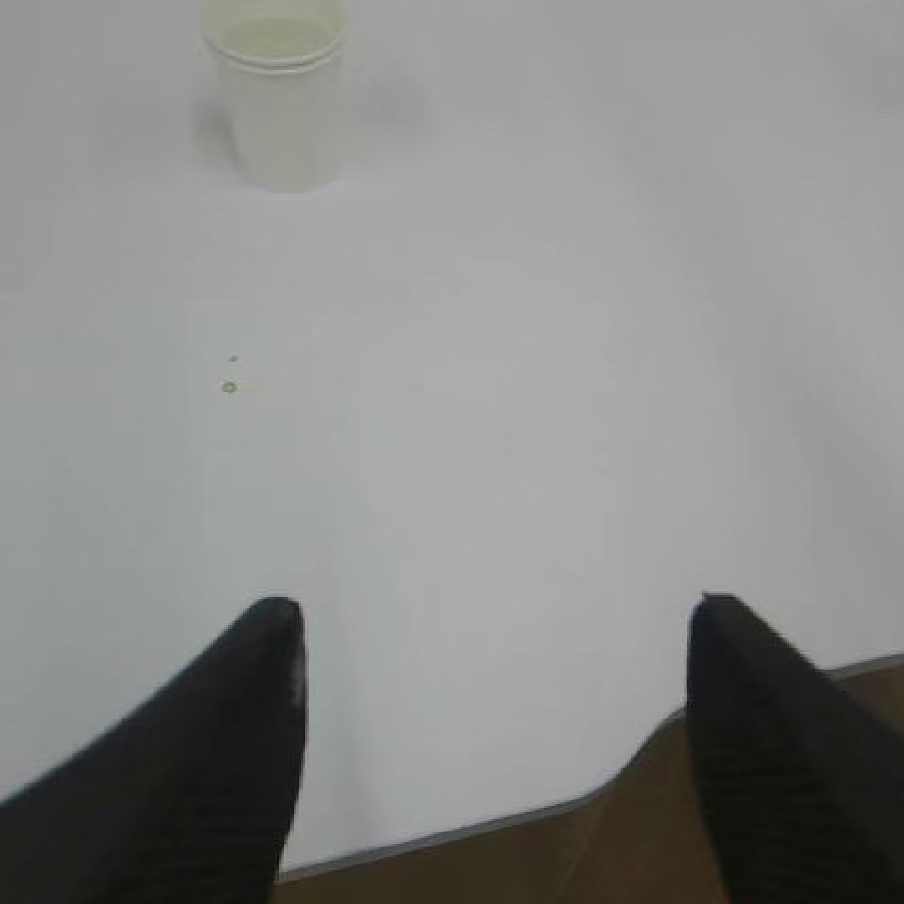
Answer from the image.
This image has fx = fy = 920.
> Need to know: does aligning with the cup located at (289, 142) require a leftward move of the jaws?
Yes
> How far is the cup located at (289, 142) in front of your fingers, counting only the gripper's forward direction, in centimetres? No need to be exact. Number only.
41
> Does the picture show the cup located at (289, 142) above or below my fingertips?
Above
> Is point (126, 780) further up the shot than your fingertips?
No
